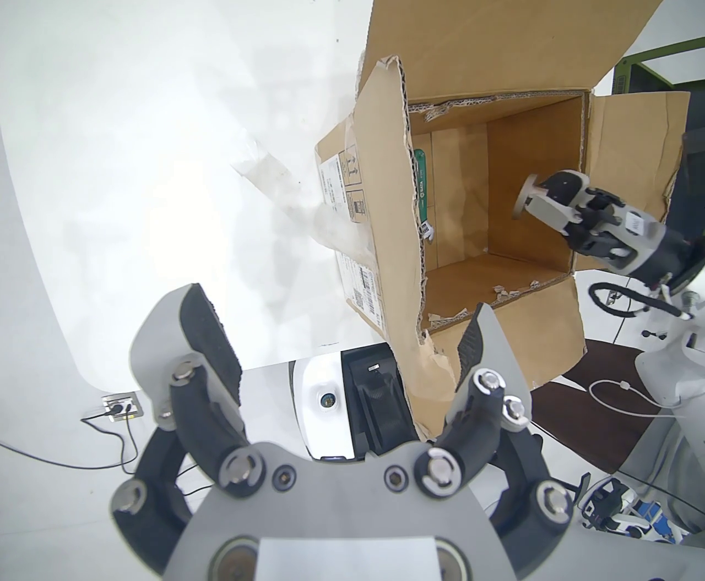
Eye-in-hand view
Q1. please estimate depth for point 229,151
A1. 32.5 cm

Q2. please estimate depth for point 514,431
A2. 8.0 cm

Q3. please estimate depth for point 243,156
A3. 33.2 cm

